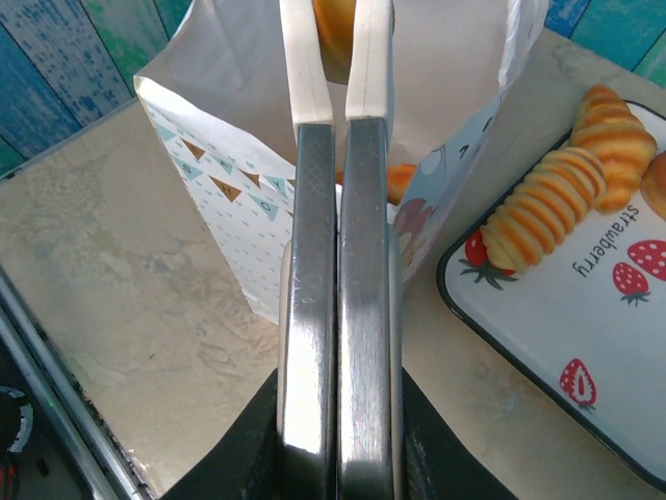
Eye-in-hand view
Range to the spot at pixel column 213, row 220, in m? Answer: About 0.232 meters
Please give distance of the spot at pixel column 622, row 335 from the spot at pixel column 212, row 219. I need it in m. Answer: About 0.370 meters
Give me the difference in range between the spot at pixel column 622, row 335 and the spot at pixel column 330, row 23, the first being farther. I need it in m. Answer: About 0.261 meters
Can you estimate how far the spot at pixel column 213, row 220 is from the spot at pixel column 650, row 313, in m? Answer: About 0.398 meters
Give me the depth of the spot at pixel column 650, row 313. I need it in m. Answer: About 0.375 meters
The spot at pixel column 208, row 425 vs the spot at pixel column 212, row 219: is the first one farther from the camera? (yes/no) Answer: Yes
